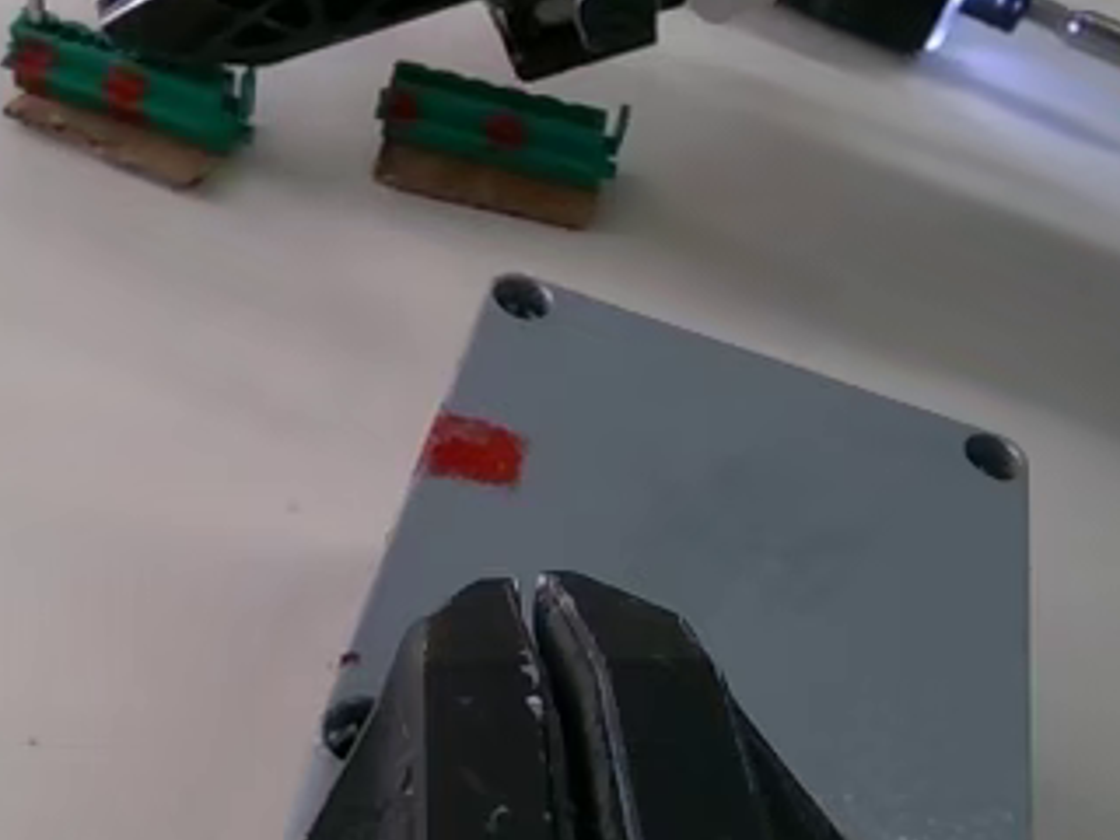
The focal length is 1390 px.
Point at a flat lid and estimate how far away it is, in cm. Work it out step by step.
Position in the image: (747, 551)
Opposite edges: (407, 484), (1030, 753)
Size in pixels = sqrt((1030 - 407)^2 + (753 - 484)^2) = 679 px
Real size ≈ 7.1 cm
Depth = focal length * real size / size in pixels = 1390 * 7.1 / 679 = 14.5 cm
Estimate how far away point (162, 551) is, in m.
0.210
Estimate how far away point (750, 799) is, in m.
0.069
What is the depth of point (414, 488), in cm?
15.2
